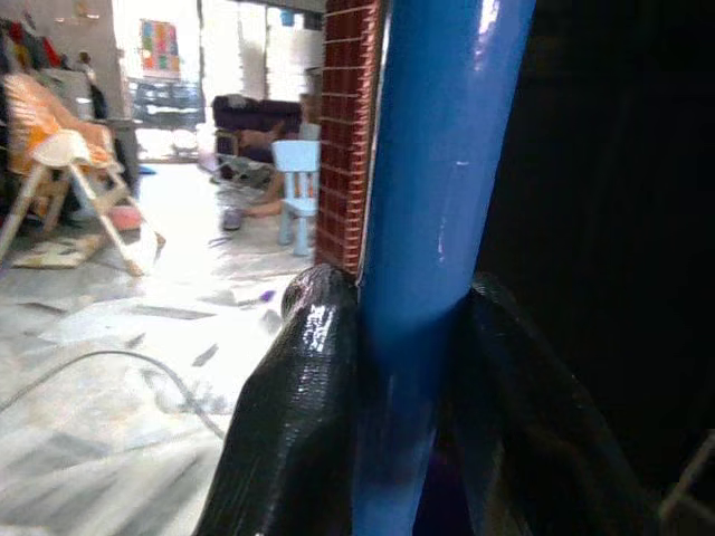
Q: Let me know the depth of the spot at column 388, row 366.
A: 8.0 centimetres
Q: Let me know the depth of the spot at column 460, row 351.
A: 7.8 centimetres
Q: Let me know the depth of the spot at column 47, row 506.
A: 101.1 centimetres
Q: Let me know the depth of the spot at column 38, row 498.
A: 102.6 centimetres
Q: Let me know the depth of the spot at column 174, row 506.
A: 103.0 centimetres
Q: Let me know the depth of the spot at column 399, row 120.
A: 6.7 centimetres
